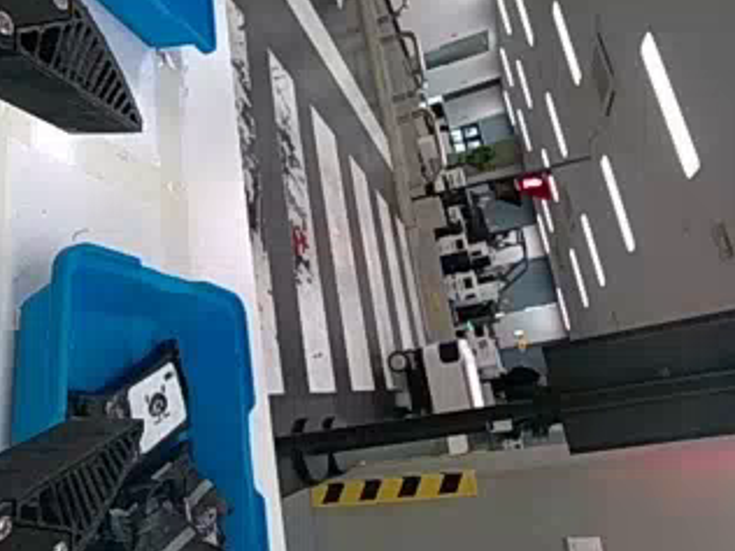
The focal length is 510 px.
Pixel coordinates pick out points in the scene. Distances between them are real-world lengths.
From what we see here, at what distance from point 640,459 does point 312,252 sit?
2.054 metres

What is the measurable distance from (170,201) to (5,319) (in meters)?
0.265

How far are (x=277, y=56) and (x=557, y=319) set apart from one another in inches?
249.57

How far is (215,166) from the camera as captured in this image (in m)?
0.695

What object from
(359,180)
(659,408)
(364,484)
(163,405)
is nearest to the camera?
(163,405)

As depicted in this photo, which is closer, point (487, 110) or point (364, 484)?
point (364, 484)

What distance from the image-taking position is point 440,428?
1651 millimetres

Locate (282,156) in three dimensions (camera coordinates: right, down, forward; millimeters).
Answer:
(-534, -738, 3102)

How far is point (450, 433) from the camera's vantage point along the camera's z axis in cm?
167.0

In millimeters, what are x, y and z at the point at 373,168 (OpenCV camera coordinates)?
(51, -1238, 5857)

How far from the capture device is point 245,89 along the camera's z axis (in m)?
2.770

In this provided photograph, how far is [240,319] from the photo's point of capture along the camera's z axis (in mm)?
527

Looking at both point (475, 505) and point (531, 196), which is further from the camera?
point (531, 196)

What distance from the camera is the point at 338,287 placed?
11.844 ft

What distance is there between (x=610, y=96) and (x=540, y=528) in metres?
4.733

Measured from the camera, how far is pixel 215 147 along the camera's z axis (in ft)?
2.317

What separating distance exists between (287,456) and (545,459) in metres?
1.169

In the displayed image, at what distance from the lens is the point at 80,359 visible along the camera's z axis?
1.297ft

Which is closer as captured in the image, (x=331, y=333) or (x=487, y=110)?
(x=331, y=333)

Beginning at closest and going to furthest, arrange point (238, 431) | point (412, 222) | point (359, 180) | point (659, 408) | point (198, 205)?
point (238, 431)
point (198, 205)
point (659, 408)
point (359, 180)
point (412, 222)

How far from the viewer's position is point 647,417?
156.3cm

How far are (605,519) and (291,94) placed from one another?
10.085 ft

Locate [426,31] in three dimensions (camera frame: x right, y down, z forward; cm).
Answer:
(84.3, -355.8, 738.4)
